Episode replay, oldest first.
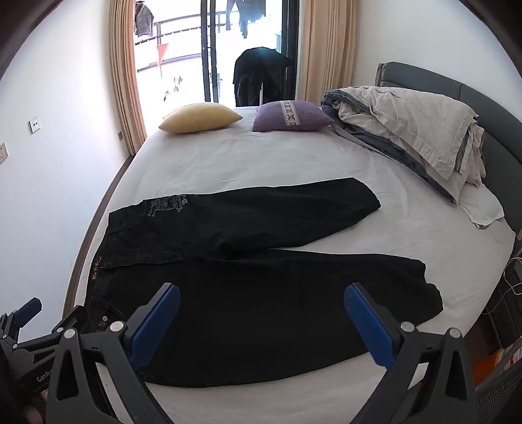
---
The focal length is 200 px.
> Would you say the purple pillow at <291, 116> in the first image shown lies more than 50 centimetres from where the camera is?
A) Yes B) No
A
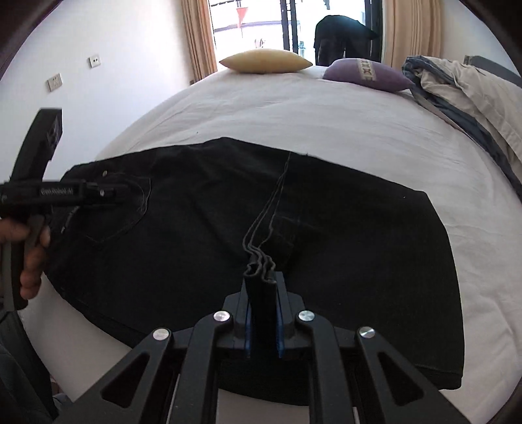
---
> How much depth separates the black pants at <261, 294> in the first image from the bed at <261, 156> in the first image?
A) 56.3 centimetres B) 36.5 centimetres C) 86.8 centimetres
B
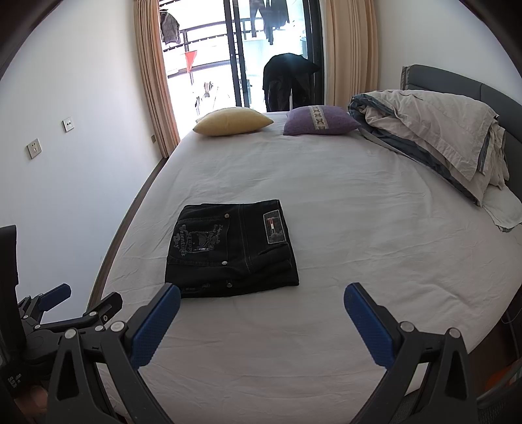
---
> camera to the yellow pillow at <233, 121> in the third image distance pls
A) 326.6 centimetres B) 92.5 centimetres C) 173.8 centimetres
B
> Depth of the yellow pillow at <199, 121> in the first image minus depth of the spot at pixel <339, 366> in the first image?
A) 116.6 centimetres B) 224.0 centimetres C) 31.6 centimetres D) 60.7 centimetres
D
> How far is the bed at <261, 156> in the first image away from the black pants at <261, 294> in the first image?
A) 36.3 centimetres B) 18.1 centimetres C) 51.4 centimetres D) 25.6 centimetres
C
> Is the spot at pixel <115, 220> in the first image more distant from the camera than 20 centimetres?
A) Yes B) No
A
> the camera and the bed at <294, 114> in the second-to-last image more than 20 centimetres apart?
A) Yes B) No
A
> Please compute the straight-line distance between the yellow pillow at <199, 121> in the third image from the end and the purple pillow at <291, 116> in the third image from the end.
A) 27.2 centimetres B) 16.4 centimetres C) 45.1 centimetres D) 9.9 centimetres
C
